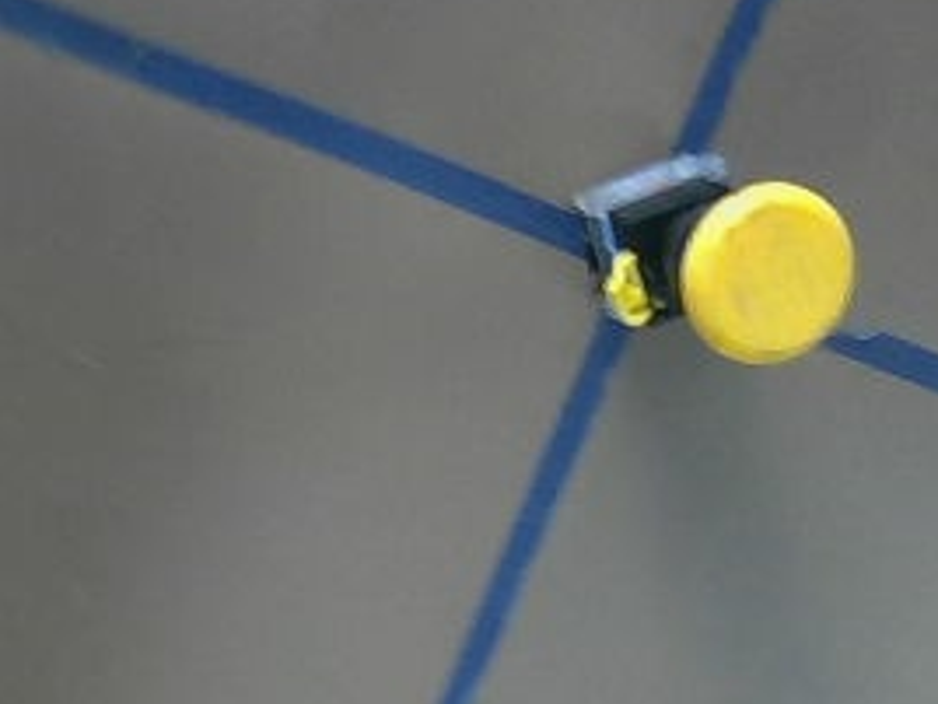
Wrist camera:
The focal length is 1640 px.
the yellow cap seen at (768, 250) measured width: 3.7 centimetres.
the yellow cap seen at (768, 250) depth estimate: 34.7 centimetres.
